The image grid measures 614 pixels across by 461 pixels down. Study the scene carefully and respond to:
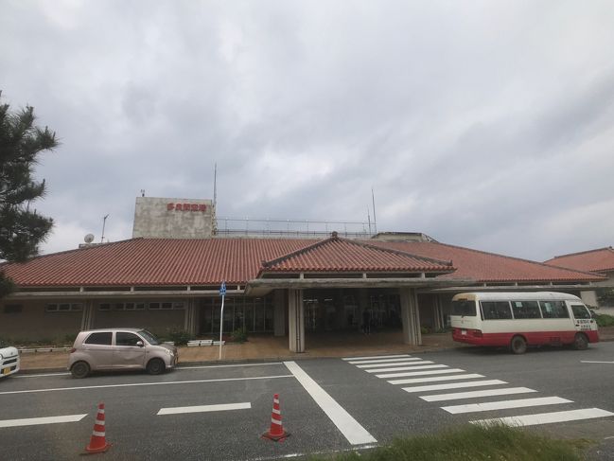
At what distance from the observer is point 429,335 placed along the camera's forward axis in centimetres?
2158

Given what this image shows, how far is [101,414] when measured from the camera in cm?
582

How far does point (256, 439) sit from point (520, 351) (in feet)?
43.5

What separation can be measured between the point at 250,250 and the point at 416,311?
13255 millimetres

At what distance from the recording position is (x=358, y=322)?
25905 mm

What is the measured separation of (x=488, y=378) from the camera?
10.4 m

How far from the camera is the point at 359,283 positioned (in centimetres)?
1512

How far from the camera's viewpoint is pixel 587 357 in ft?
44.8

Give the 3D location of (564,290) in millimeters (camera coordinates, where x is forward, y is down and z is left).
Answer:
(24456, 4125, -17711)

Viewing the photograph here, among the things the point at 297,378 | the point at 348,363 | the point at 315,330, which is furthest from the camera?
the point at 315,330

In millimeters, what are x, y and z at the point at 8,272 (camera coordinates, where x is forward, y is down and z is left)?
(19571, 2315, 16442)

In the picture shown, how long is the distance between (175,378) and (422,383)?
7746 mm

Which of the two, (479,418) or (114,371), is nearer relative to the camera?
(479,418)

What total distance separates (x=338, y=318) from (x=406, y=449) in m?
21.1

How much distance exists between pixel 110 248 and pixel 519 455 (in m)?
25.8

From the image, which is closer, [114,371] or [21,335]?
[114,371]

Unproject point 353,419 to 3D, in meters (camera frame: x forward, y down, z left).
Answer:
(6.93, 3.70, -0.91)

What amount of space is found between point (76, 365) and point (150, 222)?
16.9 meters

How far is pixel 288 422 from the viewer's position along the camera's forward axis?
6.83m

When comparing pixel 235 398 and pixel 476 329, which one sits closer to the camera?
pixel 235 398

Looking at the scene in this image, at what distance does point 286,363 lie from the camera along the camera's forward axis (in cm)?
1371

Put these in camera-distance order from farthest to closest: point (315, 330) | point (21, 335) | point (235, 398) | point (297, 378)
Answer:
1. point (315, 330)
2. point (21, 335)
3. point (297, 378)
4. point (235, 398)

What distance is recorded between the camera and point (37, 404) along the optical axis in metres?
8.74
